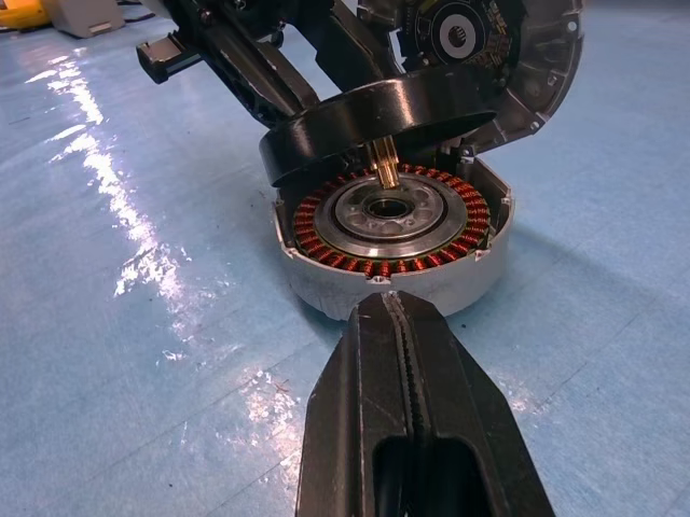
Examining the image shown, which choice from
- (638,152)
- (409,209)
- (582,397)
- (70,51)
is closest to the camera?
(582,397)

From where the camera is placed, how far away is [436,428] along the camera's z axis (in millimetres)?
61

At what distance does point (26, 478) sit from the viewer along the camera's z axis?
0.461 ft

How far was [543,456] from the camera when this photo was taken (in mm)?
127

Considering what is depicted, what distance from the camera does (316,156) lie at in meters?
0.14

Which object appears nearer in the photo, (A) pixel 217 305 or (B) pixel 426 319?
(B) pixel 426 319

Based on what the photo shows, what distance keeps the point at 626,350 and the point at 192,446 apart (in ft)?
0.50

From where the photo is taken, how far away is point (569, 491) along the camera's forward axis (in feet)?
0.39

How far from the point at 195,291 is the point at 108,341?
0.136 feet

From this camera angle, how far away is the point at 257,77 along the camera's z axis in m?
0.17

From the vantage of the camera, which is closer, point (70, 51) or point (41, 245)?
point (41, 245)

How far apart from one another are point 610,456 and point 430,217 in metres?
0.10

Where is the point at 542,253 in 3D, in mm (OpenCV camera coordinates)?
(91, -3, 189)

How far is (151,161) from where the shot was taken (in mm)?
307

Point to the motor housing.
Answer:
[394,231]

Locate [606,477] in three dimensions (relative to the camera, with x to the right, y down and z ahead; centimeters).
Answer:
(7.6, 6.2, 12.0)

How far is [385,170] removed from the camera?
17.8 centimetres

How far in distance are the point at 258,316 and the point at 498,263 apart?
99mm
